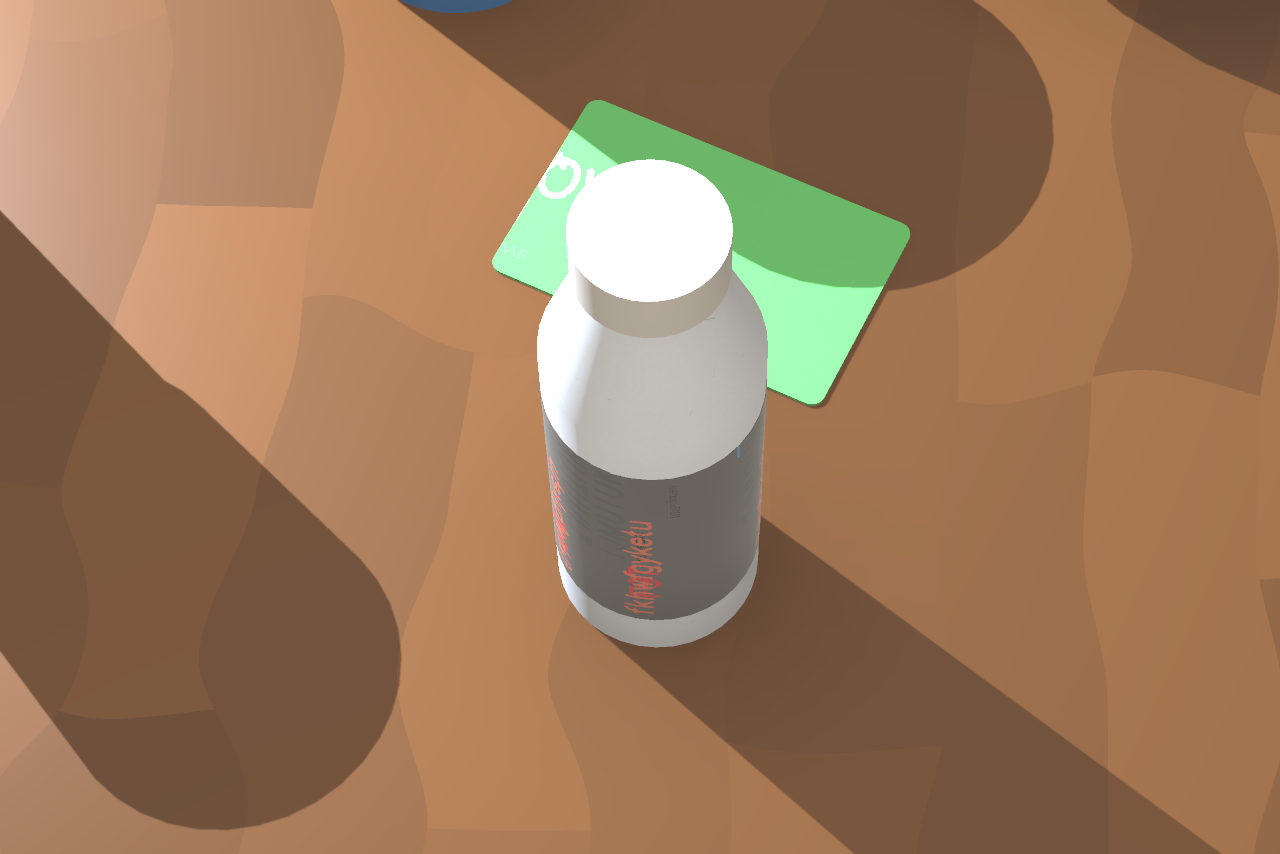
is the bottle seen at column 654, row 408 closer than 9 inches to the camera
no
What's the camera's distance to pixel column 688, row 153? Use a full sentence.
Pixel column 688, row 153 sits 26.2 inches from the camera.
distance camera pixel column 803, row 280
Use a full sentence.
Pixel column 803, row 280 appears at a camera distance of 25.6 inches.
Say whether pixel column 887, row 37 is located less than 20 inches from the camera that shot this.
no
